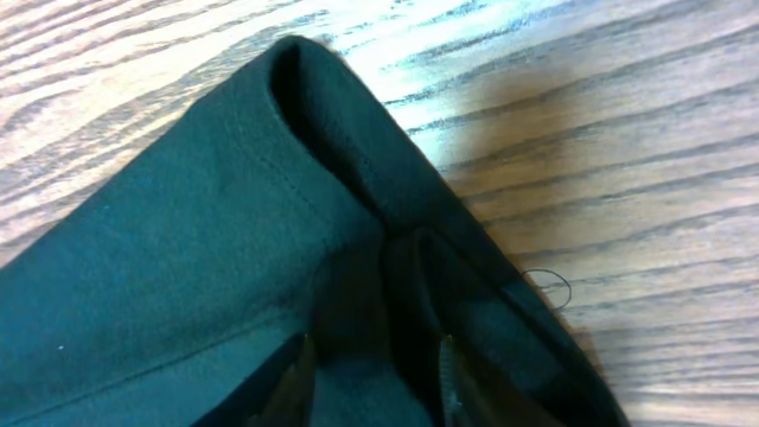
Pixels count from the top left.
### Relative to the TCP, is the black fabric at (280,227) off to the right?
Nope.

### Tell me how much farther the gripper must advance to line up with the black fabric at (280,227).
~29 mm.

